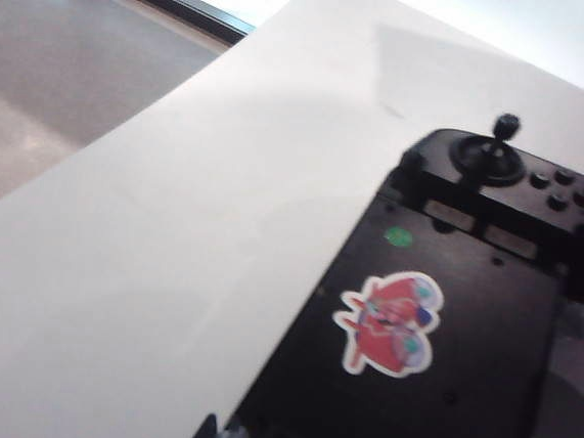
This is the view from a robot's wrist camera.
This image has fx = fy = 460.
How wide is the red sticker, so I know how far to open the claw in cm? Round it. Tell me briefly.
Maybe 4 centimetres.
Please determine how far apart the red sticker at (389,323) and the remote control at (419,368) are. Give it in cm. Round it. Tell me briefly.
Roughly 2 centimetres.
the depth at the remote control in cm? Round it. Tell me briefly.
Around 15 centimetres.
